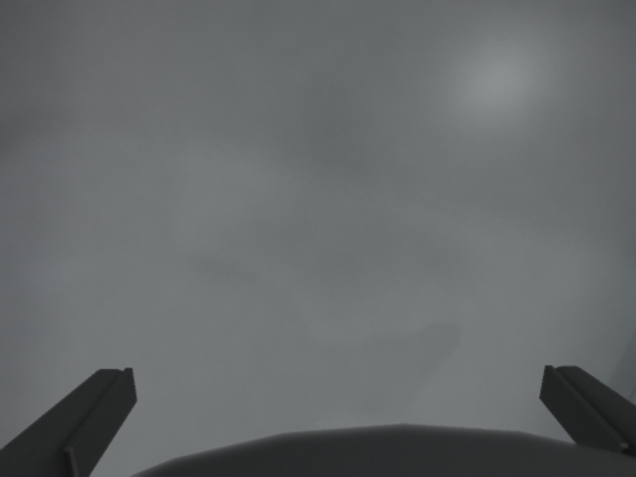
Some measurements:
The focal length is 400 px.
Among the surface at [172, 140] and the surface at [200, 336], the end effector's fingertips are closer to the surface at [200, 336].
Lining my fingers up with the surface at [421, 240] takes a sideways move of one inch right.
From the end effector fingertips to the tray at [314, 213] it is two inches.
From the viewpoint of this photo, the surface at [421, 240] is five inches away.
